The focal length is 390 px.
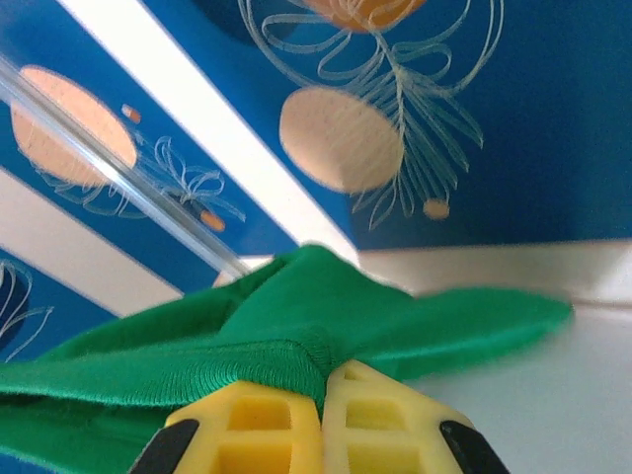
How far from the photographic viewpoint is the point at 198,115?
1.846 ft

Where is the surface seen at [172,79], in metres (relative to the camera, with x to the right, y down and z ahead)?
(-0.192, -0.214, 0.523)

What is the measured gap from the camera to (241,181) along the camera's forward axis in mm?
664

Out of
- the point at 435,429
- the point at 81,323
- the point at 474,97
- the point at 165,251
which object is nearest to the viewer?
the point at 435,429

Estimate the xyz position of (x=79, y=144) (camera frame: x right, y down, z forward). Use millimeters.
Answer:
(-445, -175, 730)

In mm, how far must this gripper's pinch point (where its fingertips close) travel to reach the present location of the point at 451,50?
340

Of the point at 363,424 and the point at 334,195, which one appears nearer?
the point at 363,424

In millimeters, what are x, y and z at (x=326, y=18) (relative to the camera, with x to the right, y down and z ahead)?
(12, -207, 365)

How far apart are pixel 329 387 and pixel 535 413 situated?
1.784ft

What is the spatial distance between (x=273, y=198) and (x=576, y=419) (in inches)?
20.60

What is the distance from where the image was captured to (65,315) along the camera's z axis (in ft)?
2.358

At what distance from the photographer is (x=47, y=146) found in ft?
2.338

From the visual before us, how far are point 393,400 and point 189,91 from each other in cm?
54.5

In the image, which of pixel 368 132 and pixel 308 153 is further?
pixel 308 153

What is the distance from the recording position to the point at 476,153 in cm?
42.0

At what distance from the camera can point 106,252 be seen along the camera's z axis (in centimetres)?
77.6

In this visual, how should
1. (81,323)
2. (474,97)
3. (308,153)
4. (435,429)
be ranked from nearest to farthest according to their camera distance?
(435,429), (474,97), (308,153), (81,323)

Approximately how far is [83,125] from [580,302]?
2.903ft

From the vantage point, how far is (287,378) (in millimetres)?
75

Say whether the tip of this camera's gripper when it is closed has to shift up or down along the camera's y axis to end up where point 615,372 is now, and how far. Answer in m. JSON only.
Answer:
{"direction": "down", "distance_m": 0.134}

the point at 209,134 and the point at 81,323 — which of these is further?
the point at 81,323

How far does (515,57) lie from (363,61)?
0.138 metres

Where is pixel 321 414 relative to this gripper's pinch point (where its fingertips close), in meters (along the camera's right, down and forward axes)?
(0.000, -0.003, -0.028)

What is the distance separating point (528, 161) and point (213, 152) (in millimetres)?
450

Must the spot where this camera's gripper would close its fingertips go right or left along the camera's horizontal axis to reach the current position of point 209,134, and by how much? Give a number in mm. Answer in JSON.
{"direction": "left", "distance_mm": 161}

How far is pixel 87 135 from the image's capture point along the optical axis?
0.735m

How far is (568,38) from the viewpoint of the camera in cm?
29.8
